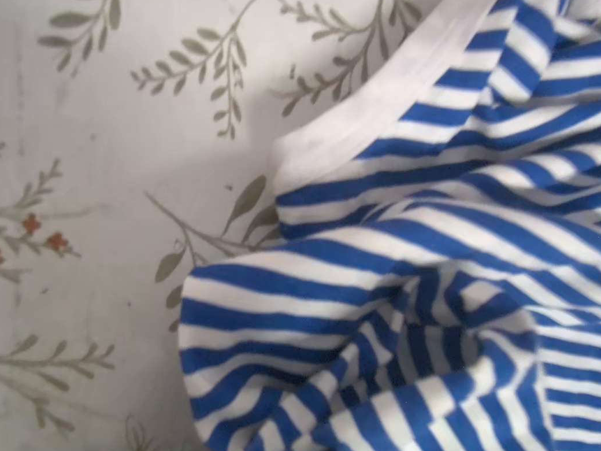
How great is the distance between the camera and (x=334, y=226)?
0.337 feet

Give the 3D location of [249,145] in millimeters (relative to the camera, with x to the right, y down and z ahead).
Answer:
(-15, -20, 103)

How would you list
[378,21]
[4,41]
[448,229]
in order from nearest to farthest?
[4,41] → [448,229] → [378,21]

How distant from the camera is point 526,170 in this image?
120mm

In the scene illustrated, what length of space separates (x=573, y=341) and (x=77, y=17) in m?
0.176

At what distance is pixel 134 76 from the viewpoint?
0.089m

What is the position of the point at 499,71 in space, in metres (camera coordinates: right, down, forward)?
(0.052, -0.038, 0.121)

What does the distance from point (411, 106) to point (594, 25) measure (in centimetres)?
6.7

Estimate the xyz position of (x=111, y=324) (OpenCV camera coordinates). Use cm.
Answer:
(-4.6, 2.2, 8.6)

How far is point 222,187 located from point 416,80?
5.6cm

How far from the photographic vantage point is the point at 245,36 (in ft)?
0.336

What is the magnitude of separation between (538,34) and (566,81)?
0.018 m

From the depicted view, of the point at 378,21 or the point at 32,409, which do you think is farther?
the point at 378,21

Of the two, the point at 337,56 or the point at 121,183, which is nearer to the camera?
the point at 121,183

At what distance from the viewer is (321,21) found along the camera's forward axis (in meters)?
0.113

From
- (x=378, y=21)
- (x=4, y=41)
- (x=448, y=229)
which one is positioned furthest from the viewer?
(x=378, y=21)

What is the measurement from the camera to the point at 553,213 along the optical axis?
127 millimetres

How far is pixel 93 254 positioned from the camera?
0.084 m

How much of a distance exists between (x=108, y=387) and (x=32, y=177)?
49mm

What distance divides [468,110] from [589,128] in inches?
1.65

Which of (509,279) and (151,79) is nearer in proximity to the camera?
(151,79)

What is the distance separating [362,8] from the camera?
120mm

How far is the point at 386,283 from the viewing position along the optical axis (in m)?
0.097
